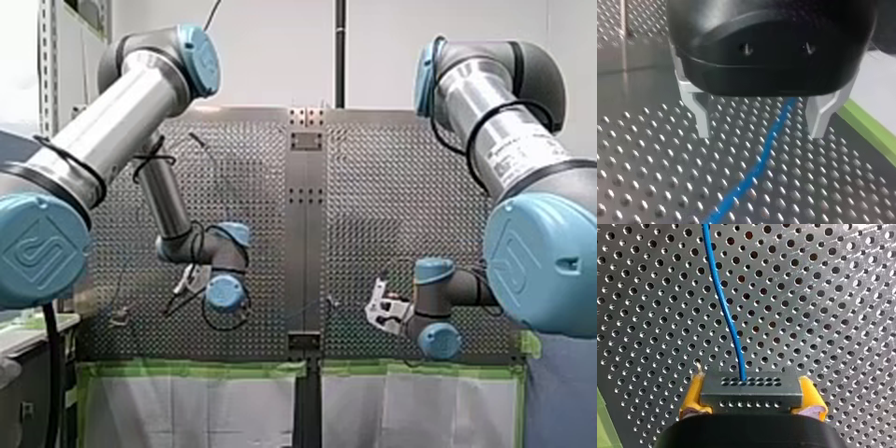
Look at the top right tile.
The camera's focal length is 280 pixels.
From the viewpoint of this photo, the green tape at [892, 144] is 37.4 centimetres away.
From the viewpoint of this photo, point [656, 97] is 31.8 centimetres away.
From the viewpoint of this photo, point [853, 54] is 8.3 centimetres away.
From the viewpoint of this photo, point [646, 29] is 41.0 centimetres away.
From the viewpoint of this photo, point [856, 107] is 41.1 centimetres away.
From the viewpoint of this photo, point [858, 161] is 33.2 centimetres away.
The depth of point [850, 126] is 37.7 centimetres.
